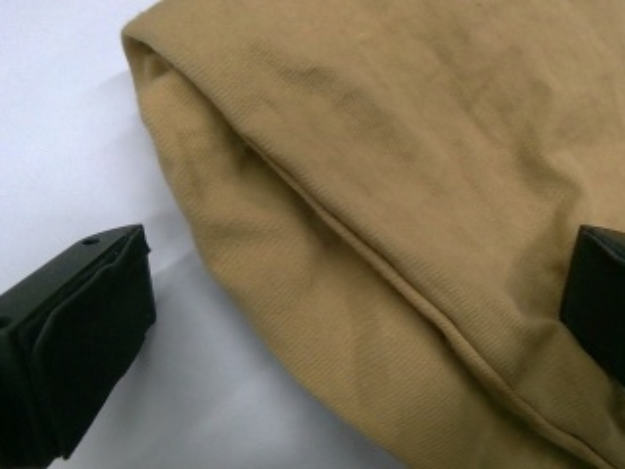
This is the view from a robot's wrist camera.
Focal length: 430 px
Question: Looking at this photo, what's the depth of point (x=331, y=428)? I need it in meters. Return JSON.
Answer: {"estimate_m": 0.087}

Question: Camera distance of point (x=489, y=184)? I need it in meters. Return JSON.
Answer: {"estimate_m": 0.099}

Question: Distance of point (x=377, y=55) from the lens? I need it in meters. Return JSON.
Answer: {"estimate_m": 0.096}

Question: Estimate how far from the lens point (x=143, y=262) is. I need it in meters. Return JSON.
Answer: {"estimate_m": 0.082}

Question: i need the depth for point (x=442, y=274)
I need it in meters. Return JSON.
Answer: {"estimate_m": 0.085}

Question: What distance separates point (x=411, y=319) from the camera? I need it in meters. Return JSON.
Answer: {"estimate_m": 0.084}

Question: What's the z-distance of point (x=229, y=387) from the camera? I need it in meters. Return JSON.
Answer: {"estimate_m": 0.094}

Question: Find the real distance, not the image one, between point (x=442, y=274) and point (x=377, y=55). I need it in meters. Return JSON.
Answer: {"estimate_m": 0.052}

